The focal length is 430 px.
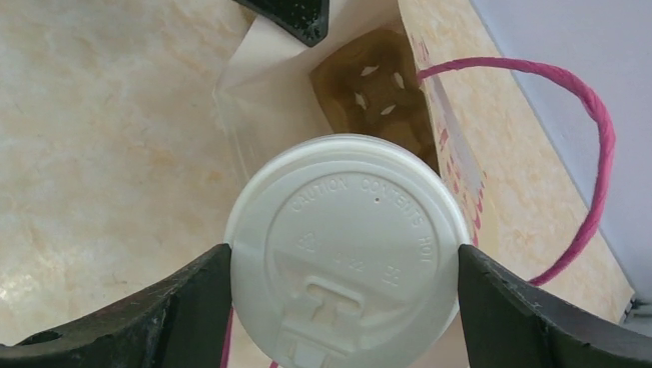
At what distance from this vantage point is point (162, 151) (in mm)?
401

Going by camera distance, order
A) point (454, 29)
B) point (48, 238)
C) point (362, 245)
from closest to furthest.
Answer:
point (362, 245), point (48, 238), point (454, 29)

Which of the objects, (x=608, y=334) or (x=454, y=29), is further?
(x=454, y=29)

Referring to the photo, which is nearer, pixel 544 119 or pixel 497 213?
pixel 497 213

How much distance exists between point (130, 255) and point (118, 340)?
32.3 cm

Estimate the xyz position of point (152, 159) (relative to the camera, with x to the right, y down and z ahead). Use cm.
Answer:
(-15.2, -2.2, 39.6)

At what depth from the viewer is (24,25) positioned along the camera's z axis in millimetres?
375

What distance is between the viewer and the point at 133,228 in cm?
37.5

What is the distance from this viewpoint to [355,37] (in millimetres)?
241

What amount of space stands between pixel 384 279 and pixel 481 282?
0.119 ft

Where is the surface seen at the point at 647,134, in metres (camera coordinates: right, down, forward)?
(0.468, -0.073, 0.592)

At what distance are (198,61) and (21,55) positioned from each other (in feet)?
0.46

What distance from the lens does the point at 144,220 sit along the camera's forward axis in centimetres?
38.0

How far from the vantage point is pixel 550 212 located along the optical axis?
0.64 m

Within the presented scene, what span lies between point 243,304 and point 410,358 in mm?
58

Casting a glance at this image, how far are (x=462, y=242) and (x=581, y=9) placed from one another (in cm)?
60.0

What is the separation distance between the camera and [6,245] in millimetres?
334

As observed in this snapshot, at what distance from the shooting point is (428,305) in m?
0.14

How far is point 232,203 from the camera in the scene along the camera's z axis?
418 mm

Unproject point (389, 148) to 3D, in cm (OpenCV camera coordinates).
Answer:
(2.1, -1.2, 14.2)

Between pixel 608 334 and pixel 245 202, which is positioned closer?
pixel 608 334

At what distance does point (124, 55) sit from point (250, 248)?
1.096 ft

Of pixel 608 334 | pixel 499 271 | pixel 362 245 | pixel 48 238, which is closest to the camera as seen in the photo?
pixel 608 334
